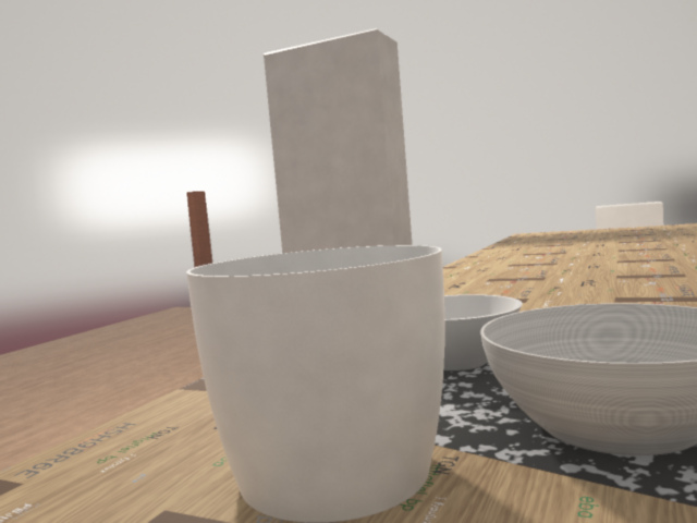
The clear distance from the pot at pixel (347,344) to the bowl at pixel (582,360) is 3.1 cm.
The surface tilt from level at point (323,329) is 88 deg.
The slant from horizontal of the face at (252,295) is 89 deg.
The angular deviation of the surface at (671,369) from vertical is 5 deg.
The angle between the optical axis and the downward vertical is 85 deg.
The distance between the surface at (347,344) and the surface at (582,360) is 21.8 cm.
